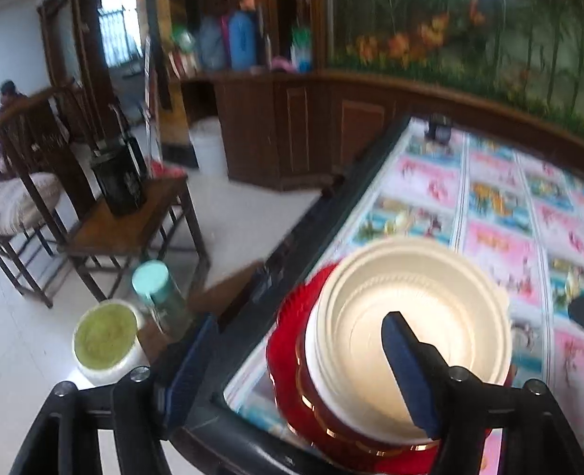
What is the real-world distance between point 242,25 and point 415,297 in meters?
1.642

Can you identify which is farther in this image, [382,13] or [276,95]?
[276,95]

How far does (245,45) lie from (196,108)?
0.689 m

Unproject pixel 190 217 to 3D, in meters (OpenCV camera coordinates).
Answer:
(-0.419, -0.083, 1.149)

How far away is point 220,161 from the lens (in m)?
1.864

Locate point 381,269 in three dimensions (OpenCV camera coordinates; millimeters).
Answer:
(68, 24, 216)

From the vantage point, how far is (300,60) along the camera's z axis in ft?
4.286

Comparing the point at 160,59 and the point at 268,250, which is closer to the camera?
the point at 268,250

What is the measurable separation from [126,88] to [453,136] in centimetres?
402.9

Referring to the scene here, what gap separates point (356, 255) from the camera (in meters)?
0.204

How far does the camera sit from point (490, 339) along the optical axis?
0.565 ft

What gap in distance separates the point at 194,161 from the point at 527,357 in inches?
85.46

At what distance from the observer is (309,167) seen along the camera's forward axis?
5.601ft

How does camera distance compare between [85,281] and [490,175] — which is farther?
[85,281]

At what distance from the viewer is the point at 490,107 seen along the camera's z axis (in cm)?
99.9

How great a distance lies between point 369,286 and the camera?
0.219 m

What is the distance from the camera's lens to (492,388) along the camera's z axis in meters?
0.062
